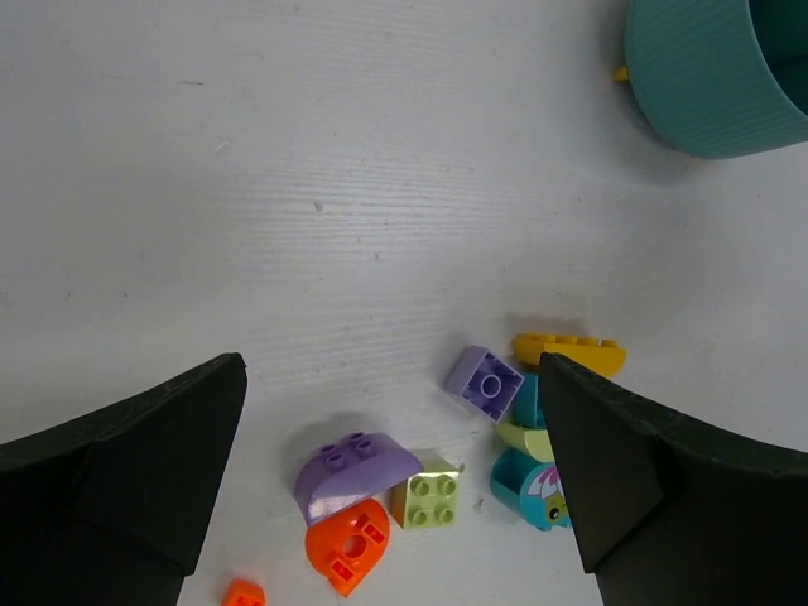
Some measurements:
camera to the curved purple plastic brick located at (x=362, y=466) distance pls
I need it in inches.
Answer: 9.6 inches
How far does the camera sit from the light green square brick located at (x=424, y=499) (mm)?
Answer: 269 millimeters
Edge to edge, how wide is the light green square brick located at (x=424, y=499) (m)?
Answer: 0.035 meters
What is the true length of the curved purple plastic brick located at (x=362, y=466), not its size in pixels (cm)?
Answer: 6.0 centimeters
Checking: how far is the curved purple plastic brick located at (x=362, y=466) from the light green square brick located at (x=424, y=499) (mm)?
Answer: 47 millimeters
